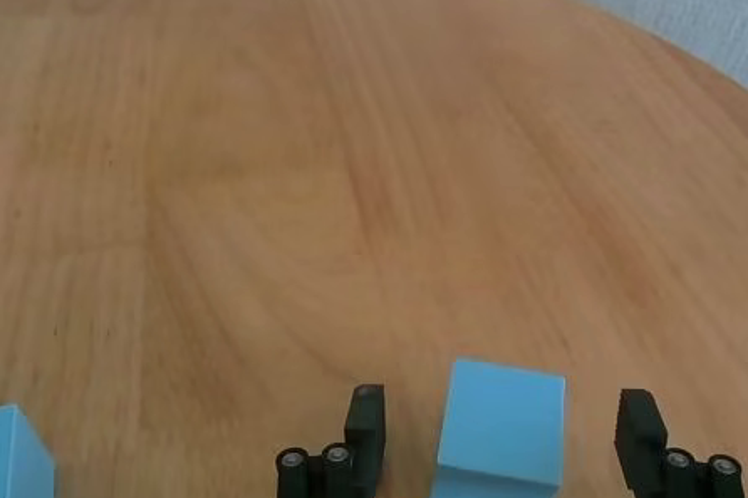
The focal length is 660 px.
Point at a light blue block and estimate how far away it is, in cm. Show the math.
Pixel: (498, 440)
Edges: (441, 436), (562, 455)
Apparent size = sqrt((562 - 441)^2 + (455 - 436)^2) = 122 px
True size: about 2.9 cm
Depth = focal length * true size / apparent size = 660 * 2.9 / 122 = 15.7 cm
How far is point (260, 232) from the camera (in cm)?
23.9
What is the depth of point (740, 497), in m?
0.127
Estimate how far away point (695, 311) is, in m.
0.237
